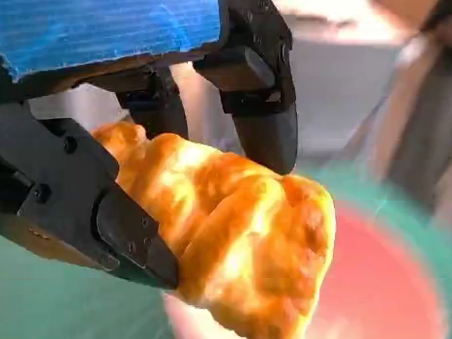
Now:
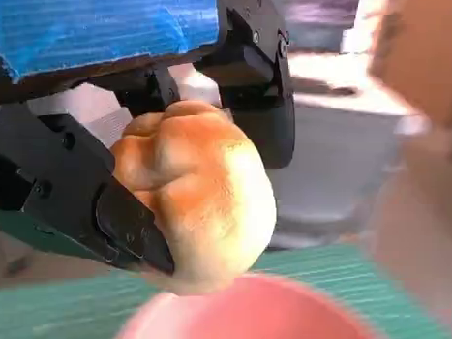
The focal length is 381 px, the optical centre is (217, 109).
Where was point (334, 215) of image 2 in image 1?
[336, 144]
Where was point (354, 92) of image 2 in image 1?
[354, 24]
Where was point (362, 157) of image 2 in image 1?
[362, 87]
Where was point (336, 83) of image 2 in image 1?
[335, 19]
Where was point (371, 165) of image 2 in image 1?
[371, 94]
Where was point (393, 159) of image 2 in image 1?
[392, 87]
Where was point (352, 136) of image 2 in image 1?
[353, 67]
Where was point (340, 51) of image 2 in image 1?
out of view
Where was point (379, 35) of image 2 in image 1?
out of view
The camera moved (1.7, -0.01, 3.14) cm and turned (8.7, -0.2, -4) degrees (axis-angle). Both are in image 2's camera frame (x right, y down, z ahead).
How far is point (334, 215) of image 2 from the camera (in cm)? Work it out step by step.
Match in image 1: (336, 144)
Lens distortion: small
Without the rotation = (336, 144) rotated by (-8.7, 0.2, 4) degrees = (336, 212)
Parallax in y = 212 - 215 = -3 px, too small to triangulate
Estimated depth: about 101.8 cm
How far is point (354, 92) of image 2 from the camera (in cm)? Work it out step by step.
Match in image 1: (354, 24)
Lens distortion: small
Without the rotation = (354, 24) rotated by (-8.7, 0.2, 4) degrees = (356, 93)
Parallax in x = 356 - 354 = 2 px, too small to triangulate
Estimated depth: about 108.1 cm
